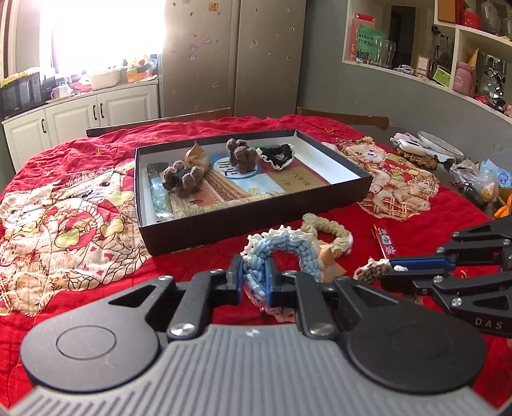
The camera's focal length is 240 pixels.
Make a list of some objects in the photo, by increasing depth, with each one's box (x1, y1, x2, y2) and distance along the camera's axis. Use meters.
cream scrunchie: [301, 213, 353, 259], 0.236 m
red snack packet: [371, 224, 398, 260], 0.255 m
brown scrunchie: [162, 160, 203, 198], 0.289 m
black shallow box: [135, 130, 372, 256], 0.305 m
brown scrunchie: [226, 138, 257, 173], 0.353 m
black white scrunchie: [256, 144, 295, 170], 0.397 m
white bowl: [418, 132, 464, 162], 0.683 m
wooden chair: [86, 107, 232, 137], 0.687 m
wooden chair: [297, 107, 389, 131], 0.908 m

